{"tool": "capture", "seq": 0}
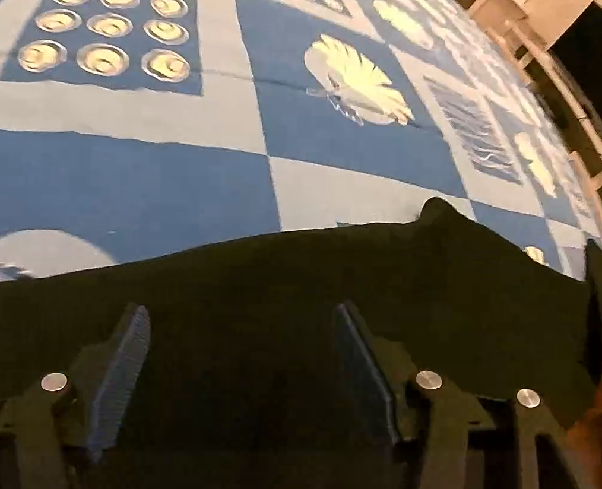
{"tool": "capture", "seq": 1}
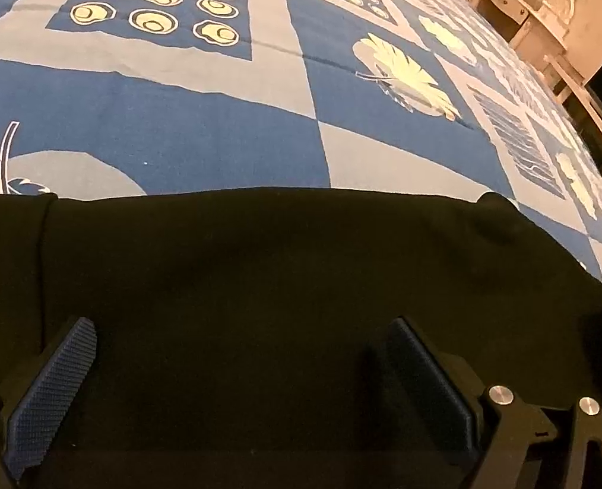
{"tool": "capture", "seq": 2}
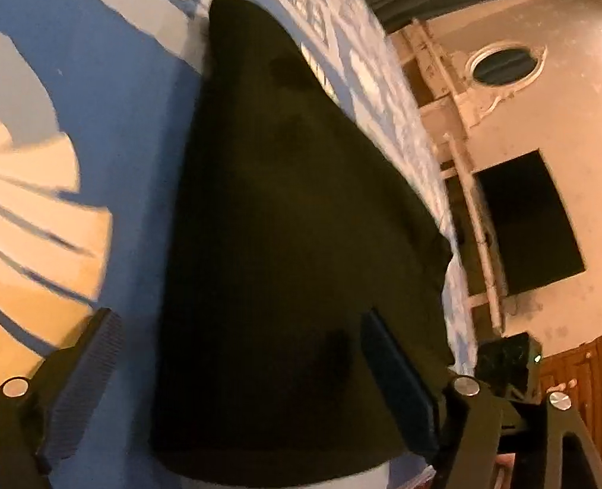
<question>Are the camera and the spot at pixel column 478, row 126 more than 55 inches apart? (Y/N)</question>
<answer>Y</answer>
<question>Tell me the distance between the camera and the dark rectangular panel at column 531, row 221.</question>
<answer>Relative to the camera, the dark rectangular panel at column 531, row 221 sits at a depth of 71.8 inches.</answer>
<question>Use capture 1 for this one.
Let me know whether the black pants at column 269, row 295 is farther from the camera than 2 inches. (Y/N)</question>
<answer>Y</answer>
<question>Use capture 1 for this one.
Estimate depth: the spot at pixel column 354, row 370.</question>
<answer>In camera coordinates, the spot at pixel column 354, row 370 has a depth of 5.0 inches.</answer>
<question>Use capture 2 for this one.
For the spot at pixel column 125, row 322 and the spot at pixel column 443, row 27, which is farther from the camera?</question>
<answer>As for the spot at pixel column 125, row 322 and the spot at pixel column 443, row 27, the farther away is the spot at pixel column 443, row 27.</answer>
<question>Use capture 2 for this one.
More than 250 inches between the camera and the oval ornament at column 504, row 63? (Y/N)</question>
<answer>N</answer>
